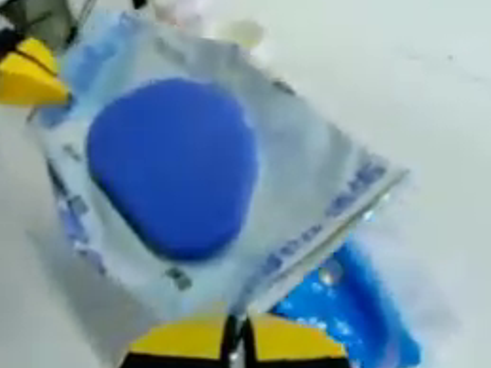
**Question:** The blue pad pack near column 171, row 150 — how wide is it in reality? I need it in mm.
**Answer:** 76mm

**Question:** Tell me how far into the scene the blue pad pack near column 171, row 150 sits, measured from the camera. I need it in mm.
**Answer:** 191mm

